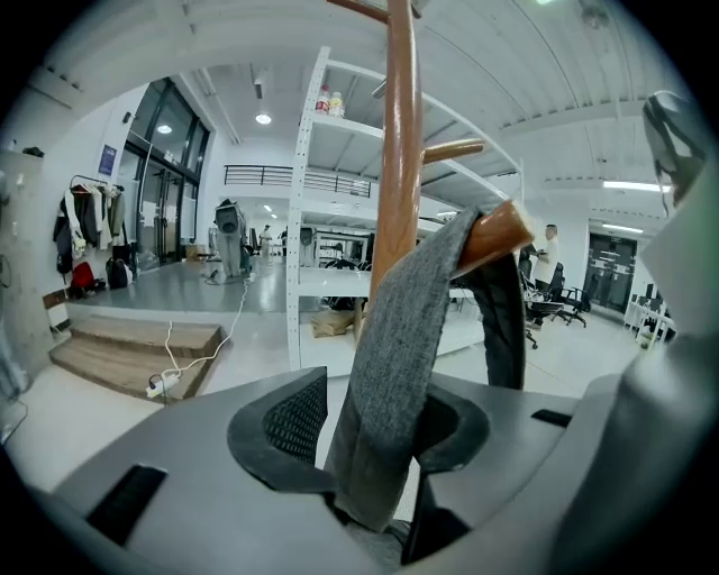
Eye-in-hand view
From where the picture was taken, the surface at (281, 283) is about 2.16 m away.
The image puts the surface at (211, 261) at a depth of 3.53 m.
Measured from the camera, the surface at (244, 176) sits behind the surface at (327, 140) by 3.73 m.
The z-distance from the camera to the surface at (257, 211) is 5.12 m.
